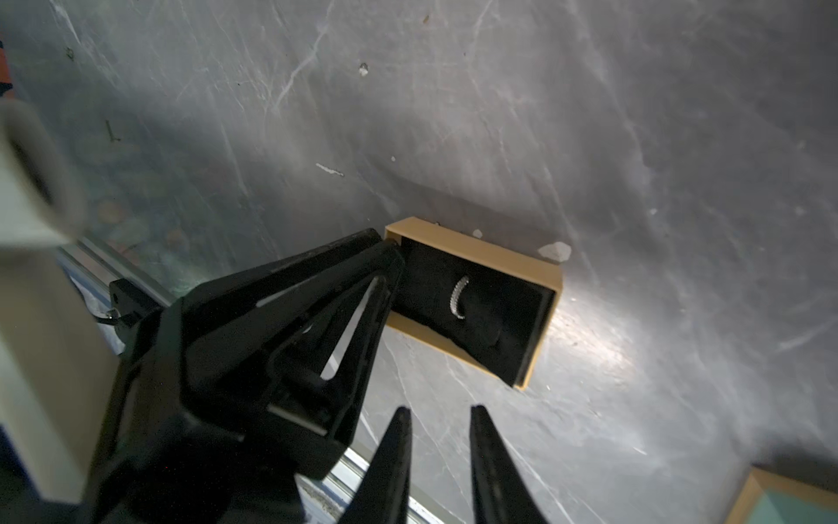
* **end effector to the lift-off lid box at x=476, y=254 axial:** 54 mm
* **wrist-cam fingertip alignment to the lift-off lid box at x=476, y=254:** 19 mm to the right, 30 mm up
